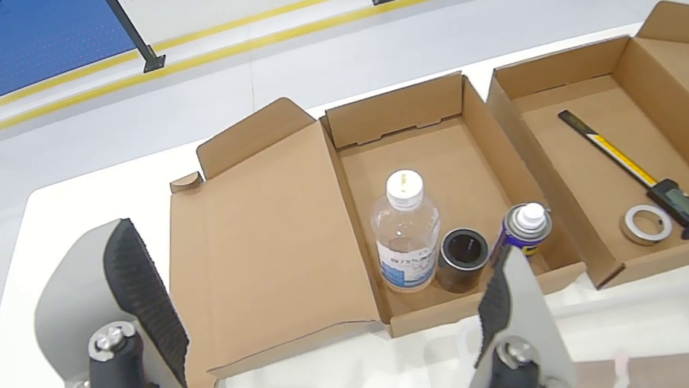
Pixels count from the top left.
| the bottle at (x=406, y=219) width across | 0.060m |
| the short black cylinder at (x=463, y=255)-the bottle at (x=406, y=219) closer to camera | The bottle |
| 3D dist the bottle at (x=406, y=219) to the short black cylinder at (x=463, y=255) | 0.122m |
